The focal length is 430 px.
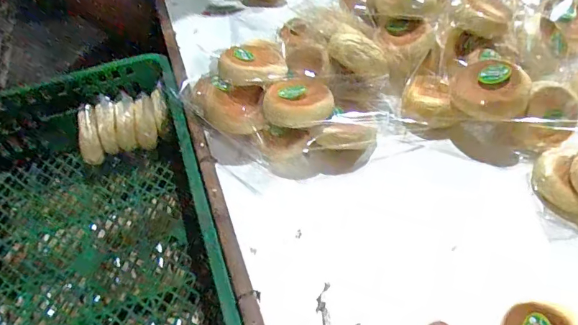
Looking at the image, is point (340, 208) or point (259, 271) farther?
point (340, 208)

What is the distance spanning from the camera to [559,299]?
431 mm

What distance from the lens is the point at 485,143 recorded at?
0.581m

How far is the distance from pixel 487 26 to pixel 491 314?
0.403 meters

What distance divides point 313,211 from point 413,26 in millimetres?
341

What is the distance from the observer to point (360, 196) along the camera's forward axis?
1.835ft

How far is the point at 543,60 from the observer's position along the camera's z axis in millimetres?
572

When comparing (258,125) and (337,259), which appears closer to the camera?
(337,259)

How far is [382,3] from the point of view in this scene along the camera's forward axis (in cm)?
67.9

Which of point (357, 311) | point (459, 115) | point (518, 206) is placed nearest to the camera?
point (357, 311)

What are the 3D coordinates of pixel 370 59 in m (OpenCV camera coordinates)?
(0.111, -0.140, 0.581)

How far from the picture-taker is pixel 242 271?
0.491 meters

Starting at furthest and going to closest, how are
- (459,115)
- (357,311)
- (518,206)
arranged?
1. (459,115)
2. (518,206)
3. (357,311)

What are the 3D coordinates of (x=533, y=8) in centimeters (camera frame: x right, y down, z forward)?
(39.4, -24.7, 67.9)

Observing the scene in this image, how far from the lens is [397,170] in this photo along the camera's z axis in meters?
0.580

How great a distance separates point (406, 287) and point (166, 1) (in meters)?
0.707

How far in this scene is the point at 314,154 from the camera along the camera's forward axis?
577 mm

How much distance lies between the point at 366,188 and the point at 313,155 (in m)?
0.083

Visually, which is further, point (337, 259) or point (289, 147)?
point (289, 147)

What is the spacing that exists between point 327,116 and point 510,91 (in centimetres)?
23.4

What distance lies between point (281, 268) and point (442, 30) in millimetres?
459

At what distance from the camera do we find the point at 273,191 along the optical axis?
574 millimetres

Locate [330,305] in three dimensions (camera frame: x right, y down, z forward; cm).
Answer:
(4.5, 15.6, 46.7)
